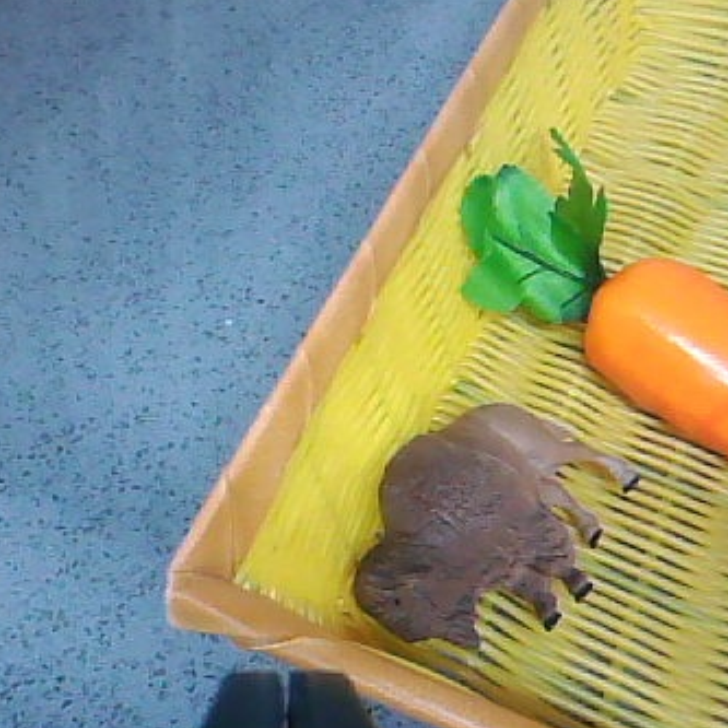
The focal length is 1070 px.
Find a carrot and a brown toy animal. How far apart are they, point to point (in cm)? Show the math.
Carrot: at (672, 337), depth ~ 32.4 cm
Brown toy animal: at (473, 499), depth ~ 28.4 cm
Offset in the image plane ~ 8.2 cm
Depth offset = 32.4 - 28.4 = 4.0 cm
Straight-line distance = sqrt(offset in the image plane**2 + depth offset**2) = sqrt(8.2**2 + 4.0**2) = 9.1 cm
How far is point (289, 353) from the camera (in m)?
0.366
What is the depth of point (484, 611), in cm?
29.5
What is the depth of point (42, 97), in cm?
41.9
